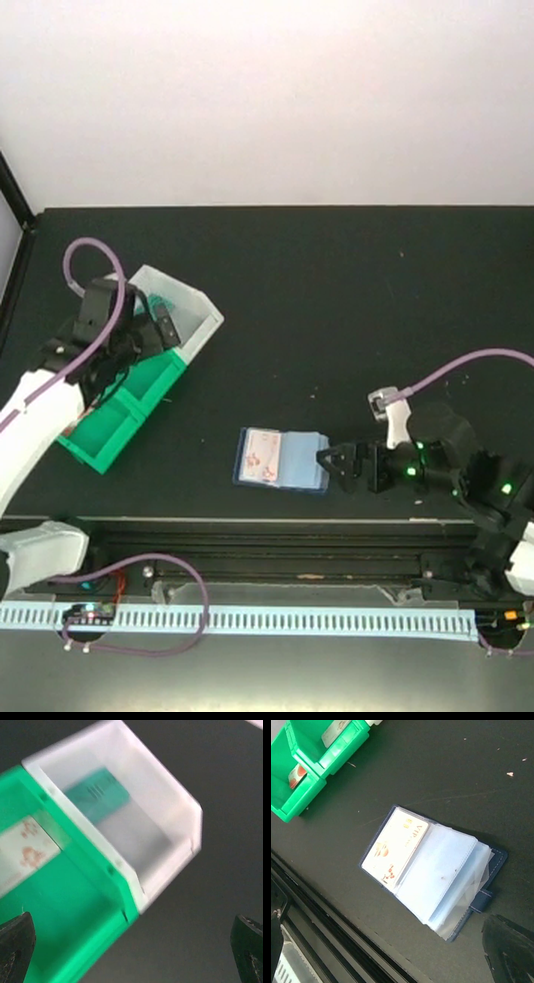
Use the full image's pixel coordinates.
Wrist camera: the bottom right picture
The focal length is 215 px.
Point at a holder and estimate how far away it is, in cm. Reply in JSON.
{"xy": [395, 854], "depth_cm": 26.6}
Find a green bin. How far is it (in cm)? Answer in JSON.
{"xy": [297, 802], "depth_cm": 41.2}
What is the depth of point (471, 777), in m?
0.24
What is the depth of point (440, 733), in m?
0.29
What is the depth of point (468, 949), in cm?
19.8
